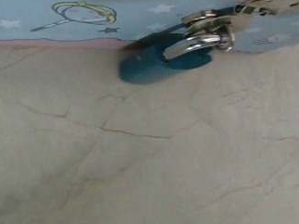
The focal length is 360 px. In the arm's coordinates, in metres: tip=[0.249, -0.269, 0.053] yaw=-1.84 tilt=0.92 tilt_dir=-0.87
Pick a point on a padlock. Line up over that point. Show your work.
Padlock: at (164, 59)
Going straight down, the gripper lands at: (83, 199)
Gap right in the picture ~ 0.014 m
Gap up in the picture ~ 0.043 m
Picture right, in the arm's axes = (cos(yaw), sin(yaw)) = (cos(-1.84), sin(-1.84)) = (-0.266, -0.964)
Picture up, in the arm's axes = (-sin(yaw), cos(yaw)) = (0.964, -0.266)
Move = gap right * picture right + gap up * picture up = 0.014 * (-0.266, -0.964) + 0.043 * (0.964, -0.266) = (0.038, -0.025) m
Goal = tip + move = (0.249, -0.269) + (0.038, -0.025) = (0.287, -0.294) m
Length of the move = sqrt(0.038**2 + (-0.025)**2) = 0.045 m
Lined up before the move (within 0.02 m)? 0.045 >= 0.02, so no
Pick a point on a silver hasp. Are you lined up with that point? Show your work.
Silver hasp: at (248, 13)
Going straight down, the gripper lands at: (83, 199)
Gap right in the picture ~ 0.019 m
Gap up in the picture ~ 0.050 m
Picture right, in the arm's axes = (cos(yaw), sin(yaw)) = (cos(-1.84), sin(-1.84)) = (-0.266, -0.964)
Picture up, in the arm's axes = (-sin(yaw), cos(yaw)) = (0.964, -0.266)
Move = gap right * picture right + gap up * picture up = 0.019 * (-0.266, -0.964) + 0.050 * (0.964, -0.266) = (0.043, -0.032) m
Goal = tip + move = (0.249, -0.269) + (0.043, -0.032) = (0.292, -0.301) m
Length of the move = sqrt(0.043**2 + (-0.032)**2) = 0.054 m
Lined up (within 0.02 m)? 0.054 >= 0.02, so no
